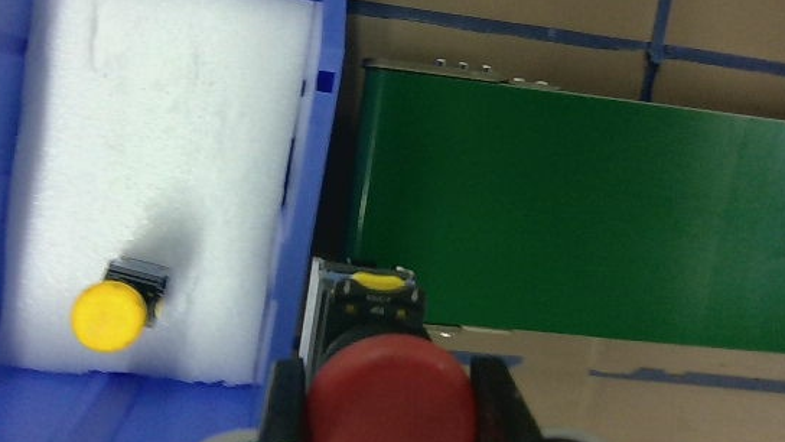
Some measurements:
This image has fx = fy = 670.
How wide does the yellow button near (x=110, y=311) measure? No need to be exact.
around 41 mm
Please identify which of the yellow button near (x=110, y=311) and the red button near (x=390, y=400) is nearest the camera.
the red button
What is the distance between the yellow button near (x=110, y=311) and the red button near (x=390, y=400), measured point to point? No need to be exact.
around 285 mm
